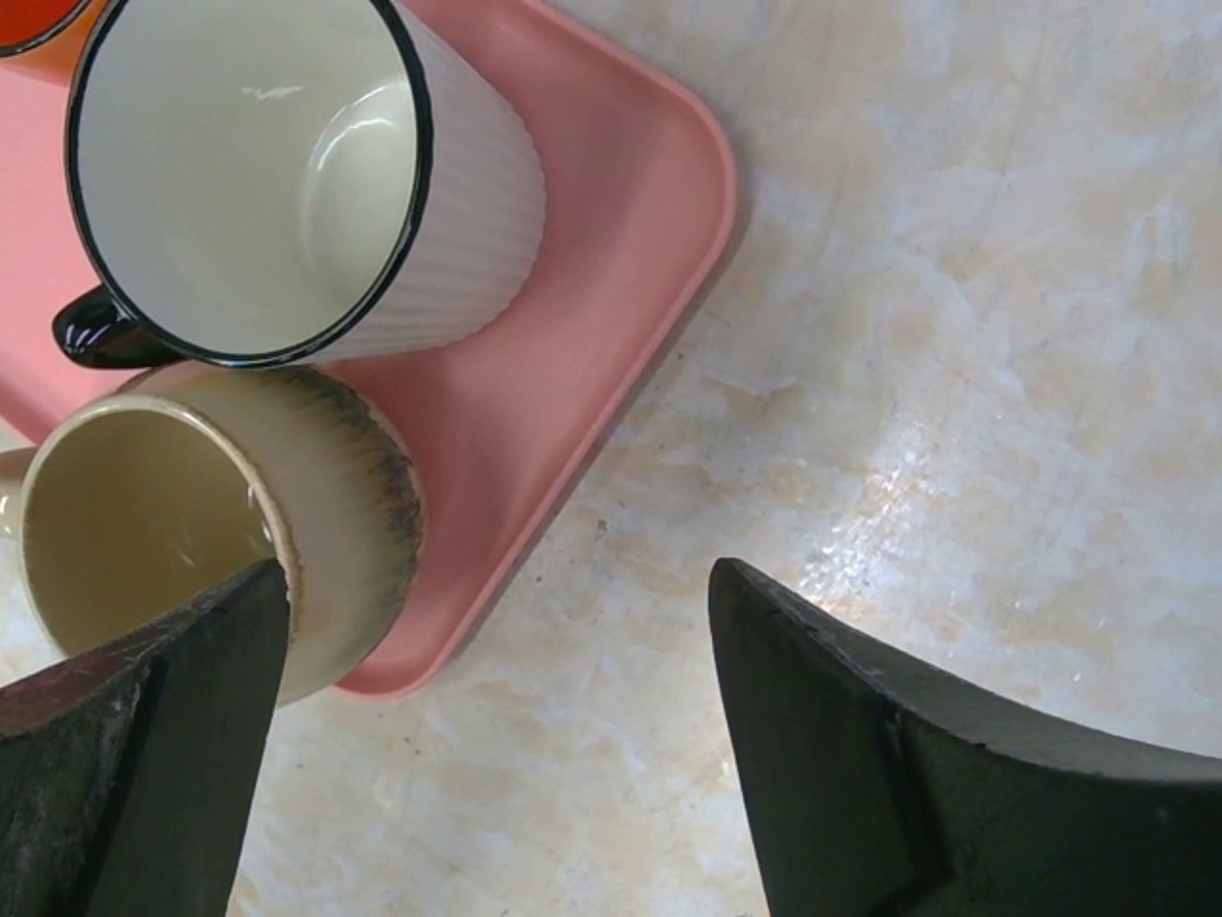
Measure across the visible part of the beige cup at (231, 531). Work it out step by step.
True size ≈ 10.5 cm
Edge pixels: (46, 629), (396, 445)
Size in the image = √((396 - 46)² + (629 - 445)²) = 395 px
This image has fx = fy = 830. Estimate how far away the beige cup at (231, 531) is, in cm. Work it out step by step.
Depth = focal length · true size / size in the image = 830 · 10.5 / 395 = 22.1 cm
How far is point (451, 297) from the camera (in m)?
0.205
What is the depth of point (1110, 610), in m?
0.225
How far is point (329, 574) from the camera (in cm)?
20.1
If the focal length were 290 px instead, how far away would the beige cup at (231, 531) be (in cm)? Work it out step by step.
Depth = focal length · true size / size in the image = 290 · 10.5 / 395 = 7.7 cm
